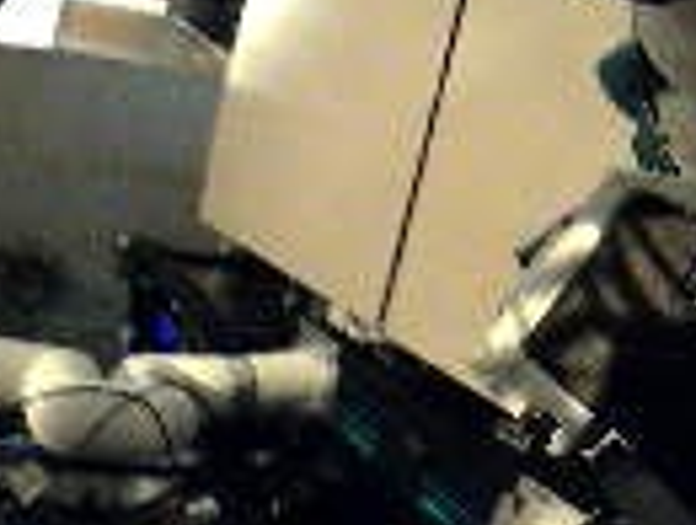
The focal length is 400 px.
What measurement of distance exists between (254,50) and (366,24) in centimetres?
48.5

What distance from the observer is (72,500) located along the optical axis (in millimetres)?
347

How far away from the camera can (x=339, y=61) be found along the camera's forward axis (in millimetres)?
635

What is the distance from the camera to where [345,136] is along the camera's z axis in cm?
60.2

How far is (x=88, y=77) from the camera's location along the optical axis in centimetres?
169.4

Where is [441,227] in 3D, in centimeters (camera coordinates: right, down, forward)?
(10.3, -4.0, 44.2)

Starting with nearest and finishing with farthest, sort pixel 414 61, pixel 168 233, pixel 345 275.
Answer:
pixel 414 61
pixel 345 275
pixel 168 233

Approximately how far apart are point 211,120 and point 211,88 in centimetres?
17.2

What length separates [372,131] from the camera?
549 mm

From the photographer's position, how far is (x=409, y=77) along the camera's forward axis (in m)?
0.498

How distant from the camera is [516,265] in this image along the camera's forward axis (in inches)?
14.33

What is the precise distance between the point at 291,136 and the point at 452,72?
36.8 centimetres

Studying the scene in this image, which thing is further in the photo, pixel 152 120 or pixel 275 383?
pixel 152 120

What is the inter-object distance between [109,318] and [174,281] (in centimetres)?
156.7

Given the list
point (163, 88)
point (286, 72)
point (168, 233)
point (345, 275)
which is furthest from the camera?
point (168, 233)

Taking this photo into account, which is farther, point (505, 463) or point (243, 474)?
point (243, 474)

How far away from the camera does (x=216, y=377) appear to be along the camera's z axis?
0.554 m

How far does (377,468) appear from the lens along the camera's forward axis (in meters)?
0.553

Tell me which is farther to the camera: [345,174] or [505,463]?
[345,174]

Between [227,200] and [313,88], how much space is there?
39.6cm

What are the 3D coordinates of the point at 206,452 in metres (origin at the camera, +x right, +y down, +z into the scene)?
(-0.221, 0.284, 0.561)

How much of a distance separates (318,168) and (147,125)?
172.3 cm

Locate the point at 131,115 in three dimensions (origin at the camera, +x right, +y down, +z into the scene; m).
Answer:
(-1.094, -0.758, 1.880)
